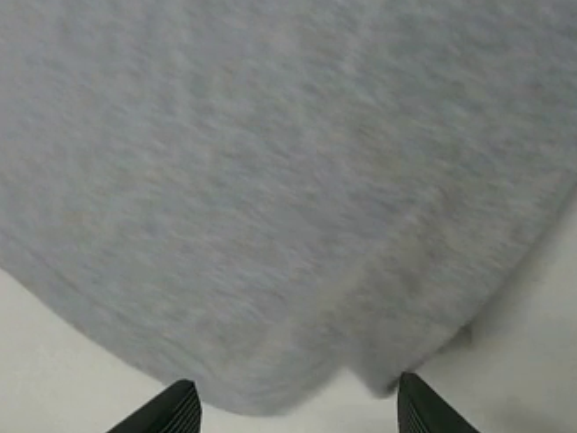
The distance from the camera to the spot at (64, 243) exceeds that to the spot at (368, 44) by 4.7 inches.
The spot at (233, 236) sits 10.4 inches from the camera.
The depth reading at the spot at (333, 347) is 9.0 inches.
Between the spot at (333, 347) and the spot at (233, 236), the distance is 2.4 inches.
